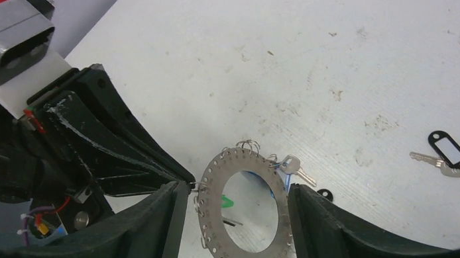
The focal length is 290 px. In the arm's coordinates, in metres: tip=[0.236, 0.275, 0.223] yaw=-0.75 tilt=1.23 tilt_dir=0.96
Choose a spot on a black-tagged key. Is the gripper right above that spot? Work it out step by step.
Black-tagged key: at (442, 143)
Where the gripper would land: (305, 223)
Offset right in the image ≈ 0.158 m
Offset up in the image ≈ 0.083 m
Image right, in the arm's axes = (cos(yaw), sin(yaw)) = (cos(-0.75), sin(-0.75)) = (0.732, -0.682)
Image up, in the arm's axes = (-sin(yaw), cos(yaw)) = (0.682, 0.732)
Move = offset right × image right + offset up × image up = 0.158 × (0.732, -0.682) + 0.083 × (0.682, 0.732) = (0.172, -0.047) m
New position = tip + move = (0.236, 0.275) + (0.172, -0.047) = (0.408, 0.228) m
Length of the move = √(0.172² + (-0.047)²) = 0.178 m
Lined up (within 0.02 m)? 0.178 ≥ 0.02, so no
